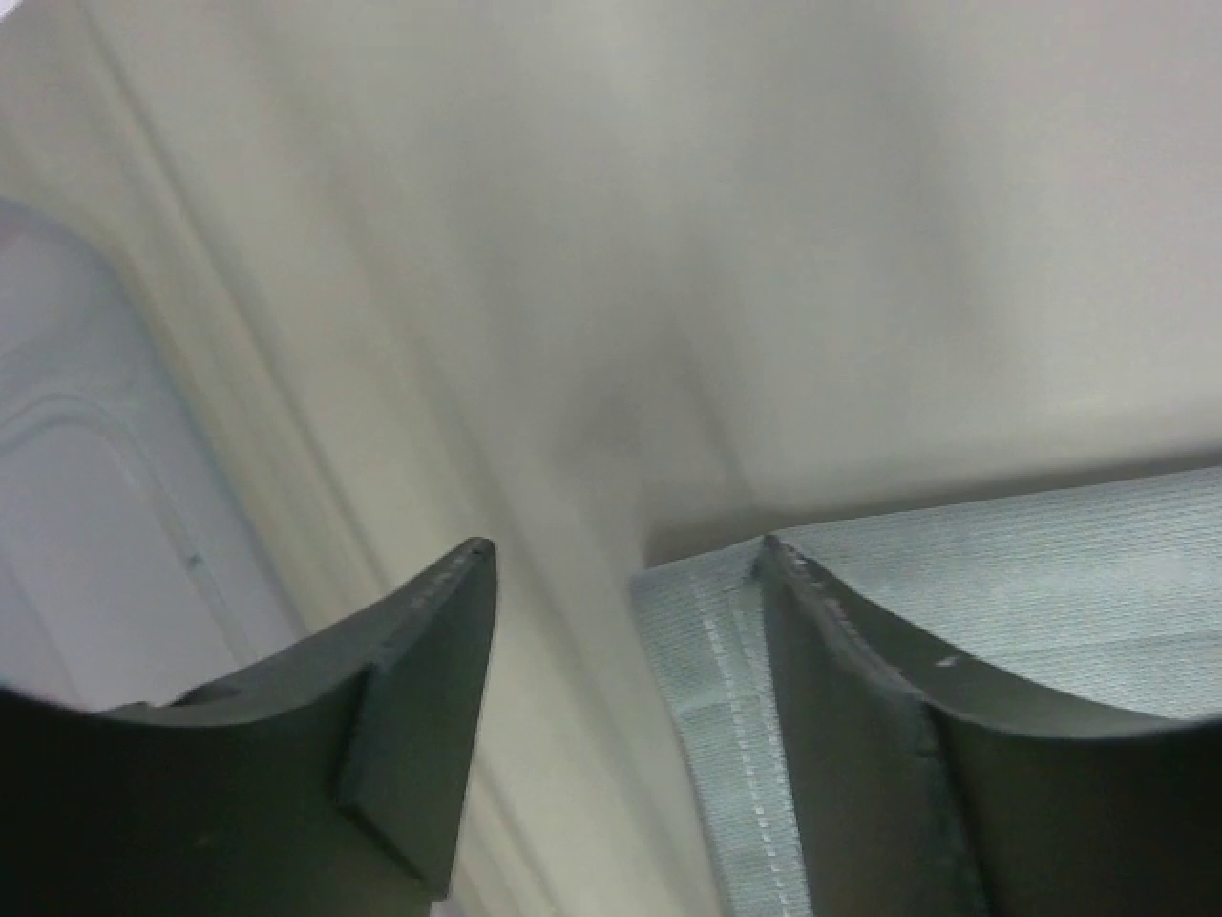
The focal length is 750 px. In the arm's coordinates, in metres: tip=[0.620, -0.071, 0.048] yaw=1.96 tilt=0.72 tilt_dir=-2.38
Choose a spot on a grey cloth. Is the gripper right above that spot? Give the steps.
Grey cloth: at (1083, 591)
Going straight down, the gripper lands at: (651, 529)
Error right in the picture: about 0.086 m
Error up in the picture: about -0.005 m
Picture right, in the arm's axes = (cos(yaw), sin(yaw)) = (cos(1.96), sin(1.96)) = (-0.379, 0.925)
Picture up, in the arm's axes = (-sin(yaw), cos(yaw)) = (-0.925, -0.379)
Move = error right * picture right + error up * picture up = 0.086 * (-0.379, 0.925) + (-0.005) * (-0.925, -0.379) = (-0.028, 0.081) m
Goal = tip + move = (0.620, -0.071) + (-0.028, 0.081) = (0.592, 0.010) m
Distance to move = sqrt((-0.028)^2 + 0.081^2) = 0.086 m
Lined up (within 0.02 m)? 0.086 >= 0.02, so no
